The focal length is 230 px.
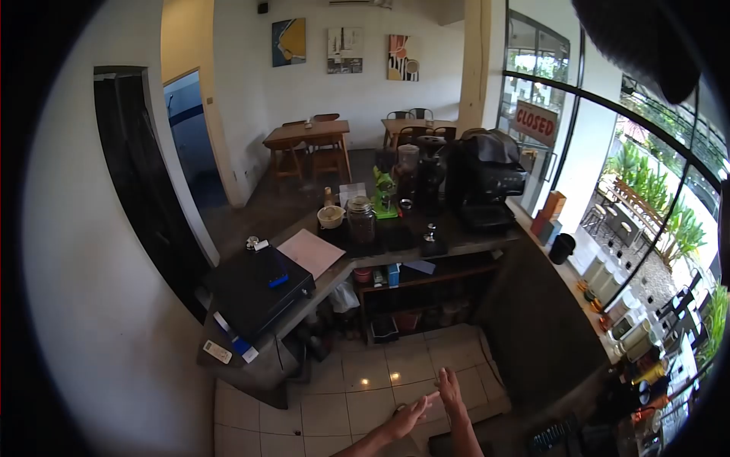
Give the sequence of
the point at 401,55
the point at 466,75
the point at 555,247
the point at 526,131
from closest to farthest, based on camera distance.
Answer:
1. the point at 555,247
2. the point at 526,131
3. the point at 466,75
4. the point at 401,55

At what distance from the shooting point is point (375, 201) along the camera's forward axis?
3.972ft

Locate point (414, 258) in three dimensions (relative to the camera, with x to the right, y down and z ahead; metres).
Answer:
(0.149, 0.114, 0.994)

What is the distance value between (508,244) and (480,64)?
1.073 m

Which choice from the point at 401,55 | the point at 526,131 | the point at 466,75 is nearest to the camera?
the point at 526,131

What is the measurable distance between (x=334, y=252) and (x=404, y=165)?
1.815 feet

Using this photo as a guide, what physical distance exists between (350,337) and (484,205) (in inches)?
43.69

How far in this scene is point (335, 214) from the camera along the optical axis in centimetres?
110.1

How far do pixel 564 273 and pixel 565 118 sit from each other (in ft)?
4.184

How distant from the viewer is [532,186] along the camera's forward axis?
1879 millimetres

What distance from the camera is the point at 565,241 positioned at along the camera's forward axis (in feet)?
2.774

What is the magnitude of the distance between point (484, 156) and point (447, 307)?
0.974 meters

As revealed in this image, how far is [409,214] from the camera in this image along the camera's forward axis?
1195 mm

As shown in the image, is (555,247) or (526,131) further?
(526,131)

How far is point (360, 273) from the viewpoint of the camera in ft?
3.434

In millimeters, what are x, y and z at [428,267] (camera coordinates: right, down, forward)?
(240, 178, 1127)

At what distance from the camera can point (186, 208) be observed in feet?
4.936

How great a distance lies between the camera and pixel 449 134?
2.705 metres

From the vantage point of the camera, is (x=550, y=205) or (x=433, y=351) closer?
(x=550, y=205)

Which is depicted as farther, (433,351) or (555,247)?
(433,351)

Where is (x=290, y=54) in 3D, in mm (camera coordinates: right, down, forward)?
(-1408, -2794, 2697)

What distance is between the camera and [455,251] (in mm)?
1028

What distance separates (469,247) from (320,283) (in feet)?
2.254
